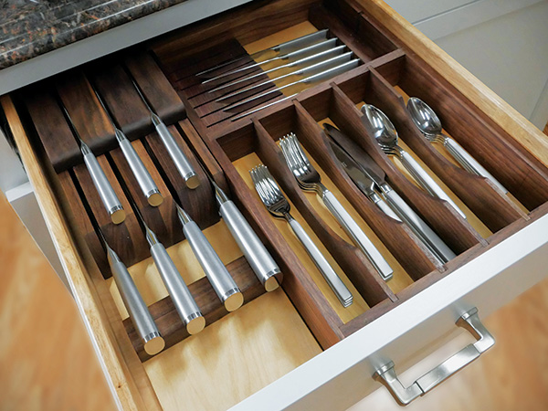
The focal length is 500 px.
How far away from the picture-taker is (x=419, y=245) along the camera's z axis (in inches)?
24.1

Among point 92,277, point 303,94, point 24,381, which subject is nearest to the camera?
point 92,277

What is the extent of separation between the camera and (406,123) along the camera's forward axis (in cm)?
76

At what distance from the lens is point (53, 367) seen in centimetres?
101

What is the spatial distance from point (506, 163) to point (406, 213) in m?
0.16

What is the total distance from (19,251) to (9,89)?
51cm

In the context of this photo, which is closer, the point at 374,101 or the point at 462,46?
the point at 374,101

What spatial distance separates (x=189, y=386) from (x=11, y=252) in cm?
70

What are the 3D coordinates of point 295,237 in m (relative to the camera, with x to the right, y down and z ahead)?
(0.03, 0.04, 0.71)

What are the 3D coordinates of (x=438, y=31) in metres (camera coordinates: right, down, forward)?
(0.40, -0.42, 1.21)

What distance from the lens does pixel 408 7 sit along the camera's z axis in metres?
1.08

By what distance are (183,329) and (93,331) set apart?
118 mm

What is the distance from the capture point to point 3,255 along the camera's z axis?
1095mm

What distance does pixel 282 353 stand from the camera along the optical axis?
24.9 inches

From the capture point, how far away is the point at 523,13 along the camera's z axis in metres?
1.33

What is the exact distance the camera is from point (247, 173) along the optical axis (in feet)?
2.56

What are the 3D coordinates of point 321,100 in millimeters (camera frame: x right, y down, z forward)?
(77, -168, 800)

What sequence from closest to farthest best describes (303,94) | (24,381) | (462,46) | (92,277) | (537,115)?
(92,277)
(303,94)
(24,381)
(462,46)
(537,115)

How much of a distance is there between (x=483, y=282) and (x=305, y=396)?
22cm

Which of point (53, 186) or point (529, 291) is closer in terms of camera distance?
point (53, 186)

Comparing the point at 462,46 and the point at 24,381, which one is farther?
the point at 462,46

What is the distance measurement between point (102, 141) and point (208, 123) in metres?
0.17

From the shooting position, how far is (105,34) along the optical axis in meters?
0.72
